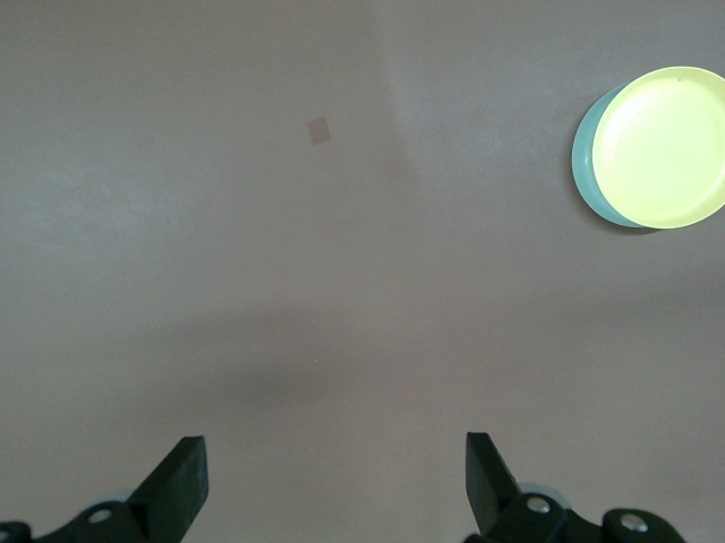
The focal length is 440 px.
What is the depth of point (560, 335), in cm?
57.9
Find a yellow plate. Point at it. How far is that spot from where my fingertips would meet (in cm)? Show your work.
Where the fingertips would meet: pixel (338, 442), depth ≈ 16.4 cm
Yellow plate: pixel (663, 147), depth ≈ 52.2 cm
Ahead = object depth - fingertip depth = 52.2 - 16.4 = 35.8 cm
Right of the fingertips ≈ 36.7 cm
Down from the fingertips ≈ -21.7 cm
Total distance = √(ahead² + right² + down²) = √(35.8² + 36.7² + (-21.7)²) = 55.7 cm
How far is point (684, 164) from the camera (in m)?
0.52
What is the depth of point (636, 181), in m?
0.53
